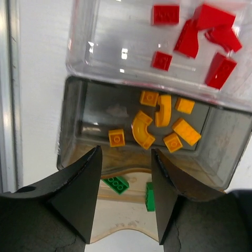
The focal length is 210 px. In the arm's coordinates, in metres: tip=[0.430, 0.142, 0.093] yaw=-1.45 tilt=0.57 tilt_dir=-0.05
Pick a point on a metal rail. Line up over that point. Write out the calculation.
Metal rail: at (5, 94)
Going straight down, the gripper lands at: (121, 119)
Error right in the image ~ -0.122 m
Error up in the image ~ 0.028 m
Image right, in the arm's axes = (cos(yaw), sin(yaw)) = (cos(-1.45), sin(-1.45)) = (0.121, -0.993)
Image up, in the arm's axes = (-sin(yaw), cos(yaw)) = (0.993, 0.121)
Move = error right * image right + error up * image up = -0.122 * (0.121, -0.993) + 0.028 * (0.993, 0.121) = (0.013, 0.125) m
New position = tip + move = (0.430, 0.142) + (0.013, 0.125) = (0.443, 0.267) m
Distance to move = sqrt(0.013**2 + 0.125**2) = 0.126 m
Lined up to begin with (within 0.02 m)? 0.126 >= 0.02, so no
